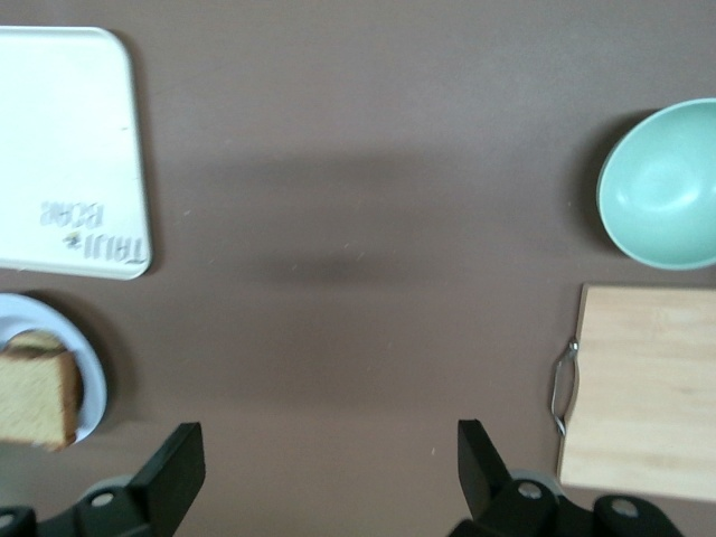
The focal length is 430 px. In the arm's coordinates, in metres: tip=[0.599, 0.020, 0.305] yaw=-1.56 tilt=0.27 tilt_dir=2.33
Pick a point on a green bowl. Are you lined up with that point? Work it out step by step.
Green bowl: pixel (657, 179)
Going straight down, the gripper lands at: (404, 244)
Gap right in the picture ≈ 0.222 m
Gap up in the picture ≈ 0.070 m
Picture right, in the arm's axes = (cos(yaw), sin(yaw)) = (cos(-1.56), sin(-1.56)) = (0.011, -1.000)
Picture up, in the arm's axes = (-sin(yaw), cos(yaw)) = (1.000, 0.011)
Move = gap right × picture right + gap up × picture up = 0.222 × (0.011, -1.000) + 0.070 × (1.000, 0.011) = (0.072, -0.221) m
Target = tip + move = (0.599, 0.020) + (0.072, -0.221) = (0.671, -0.201) m
Length of the move = √(0.072² + (-0.221)²) = 0.232 m
Lined up (within 0.02 m)? 0.232 ≥ 0.02, so no
